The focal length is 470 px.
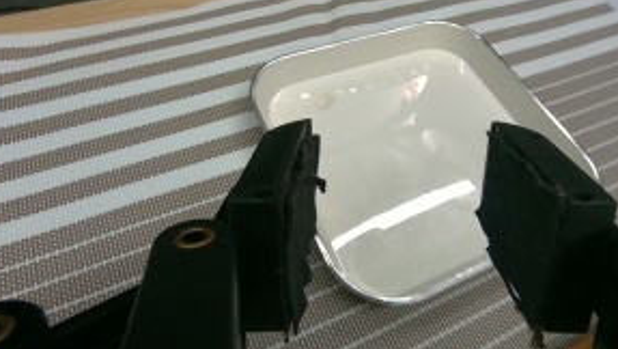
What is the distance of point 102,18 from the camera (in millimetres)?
321

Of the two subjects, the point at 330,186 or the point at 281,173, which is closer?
the point at 281,173

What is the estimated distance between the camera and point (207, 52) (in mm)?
289

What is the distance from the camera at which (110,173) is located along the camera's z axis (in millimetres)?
240

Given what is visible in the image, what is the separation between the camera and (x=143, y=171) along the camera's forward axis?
0.241 meters

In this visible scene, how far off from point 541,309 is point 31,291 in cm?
20.3

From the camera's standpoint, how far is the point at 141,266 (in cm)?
21.4

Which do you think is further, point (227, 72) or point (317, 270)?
point (227, 72)

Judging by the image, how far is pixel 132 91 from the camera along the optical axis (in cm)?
26.9

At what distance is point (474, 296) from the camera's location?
0.209 m

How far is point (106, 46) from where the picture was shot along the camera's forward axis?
293 millimetres

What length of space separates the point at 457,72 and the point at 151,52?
188 mm

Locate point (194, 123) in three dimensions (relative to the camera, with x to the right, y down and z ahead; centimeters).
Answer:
(-6.1, -2.8, 25.8)

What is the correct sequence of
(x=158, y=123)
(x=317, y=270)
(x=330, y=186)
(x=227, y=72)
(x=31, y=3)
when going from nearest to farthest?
1. (x=317, y=270)
2. (x=330, y=186)
3. (x=158, y=123)
4. (x=227, y=72)
5. (x=31, y=3)

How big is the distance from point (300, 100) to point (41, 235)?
0.140 m

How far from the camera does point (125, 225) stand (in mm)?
225

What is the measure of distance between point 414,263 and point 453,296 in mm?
22

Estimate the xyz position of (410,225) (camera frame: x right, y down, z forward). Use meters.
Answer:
(0.050, 0.025, 0.226)

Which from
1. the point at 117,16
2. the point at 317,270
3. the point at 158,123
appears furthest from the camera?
the point at 117,16

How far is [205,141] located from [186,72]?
2.09 inches

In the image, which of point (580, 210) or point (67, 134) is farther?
point (67, 134)

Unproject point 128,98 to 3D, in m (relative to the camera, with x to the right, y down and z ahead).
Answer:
(-0.099, -0.043, 0.266)
